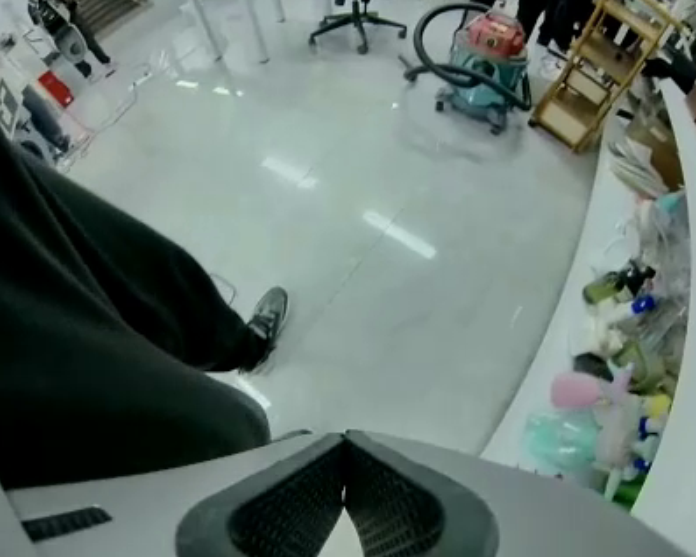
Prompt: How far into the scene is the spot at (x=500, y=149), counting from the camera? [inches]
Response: 42.4 in.

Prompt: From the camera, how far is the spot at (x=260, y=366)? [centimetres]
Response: 79.7 cm.

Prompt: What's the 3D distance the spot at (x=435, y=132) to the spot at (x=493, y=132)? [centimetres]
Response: 28.8 cm.

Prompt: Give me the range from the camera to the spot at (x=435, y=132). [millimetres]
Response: 1126 mm.

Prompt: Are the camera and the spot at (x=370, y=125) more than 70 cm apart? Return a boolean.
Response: True

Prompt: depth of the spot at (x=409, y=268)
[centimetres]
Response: 88.8 cm.

